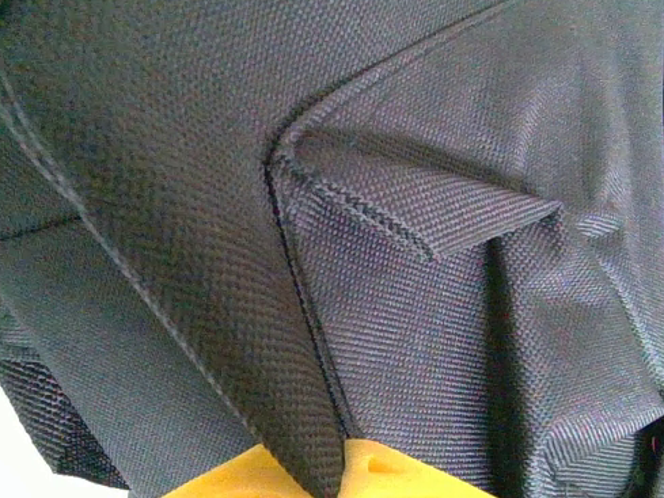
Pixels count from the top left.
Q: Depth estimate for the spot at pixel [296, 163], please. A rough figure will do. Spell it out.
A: Four inches
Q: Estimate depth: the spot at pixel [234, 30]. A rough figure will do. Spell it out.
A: Four inches
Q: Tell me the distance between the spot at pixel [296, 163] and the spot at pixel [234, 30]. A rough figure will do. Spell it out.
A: One inch
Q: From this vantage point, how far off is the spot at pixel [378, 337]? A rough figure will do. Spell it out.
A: Five inches
